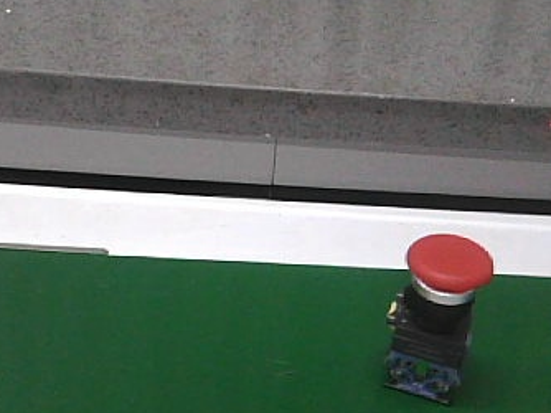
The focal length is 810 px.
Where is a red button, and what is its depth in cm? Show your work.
Position in the image: (446, 309)
Endpoints: (411, 393), (456, 236)
Span in pixels = √((456 − 411)² + (393 − 236)²) = 163 px
Real span ≈ 7.8 cm
Depth = focal length × real span ÷ span in pixels = 810 × 7.8 ÷ 163 = 38.8 cm
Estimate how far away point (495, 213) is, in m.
0.651
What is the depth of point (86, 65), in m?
0.604
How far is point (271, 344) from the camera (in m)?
0.420
